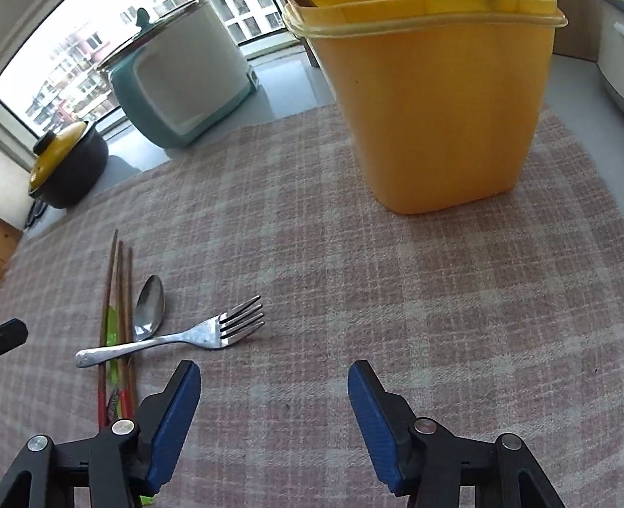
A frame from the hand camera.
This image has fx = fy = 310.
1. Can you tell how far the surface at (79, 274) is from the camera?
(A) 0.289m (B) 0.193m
A
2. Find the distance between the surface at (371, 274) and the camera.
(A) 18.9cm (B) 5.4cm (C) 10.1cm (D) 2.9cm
A
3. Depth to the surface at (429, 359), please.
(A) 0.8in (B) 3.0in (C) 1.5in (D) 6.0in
D
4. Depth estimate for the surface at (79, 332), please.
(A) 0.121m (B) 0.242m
B
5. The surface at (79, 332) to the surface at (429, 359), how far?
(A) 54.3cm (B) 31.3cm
B
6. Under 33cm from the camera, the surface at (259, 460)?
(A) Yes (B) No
A
